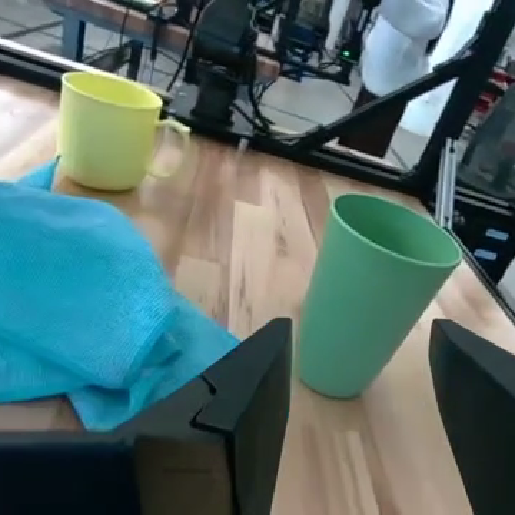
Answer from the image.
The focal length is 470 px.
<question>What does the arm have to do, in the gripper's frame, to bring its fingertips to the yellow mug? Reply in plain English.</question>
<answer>Shift 19.9 cm left, 4.6 cm up and 32.2 cm forward.</answer>
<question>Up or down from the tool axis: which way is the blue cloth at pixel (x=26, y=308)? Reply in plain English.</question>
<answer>In gripper coordinates, the vertical direction toward the blue cloth at pixel (x=26, y=308) is down.</answer>
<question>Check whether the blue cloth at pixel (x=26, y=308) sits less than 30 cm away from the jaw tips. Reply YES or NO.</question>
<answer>YES</answer>
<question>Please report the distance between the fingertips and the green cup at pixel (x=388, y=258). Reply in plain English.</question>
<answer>Around 14.0 cm to the green cup.</answer>
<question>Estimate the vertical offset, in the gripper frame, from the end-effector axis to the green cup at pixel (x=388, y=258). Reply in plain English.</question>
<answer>In gripper coordinates, the vertical correction needed to align with the green cup at pixel (x=388, y=258) is 2.7 cm down.</answer>
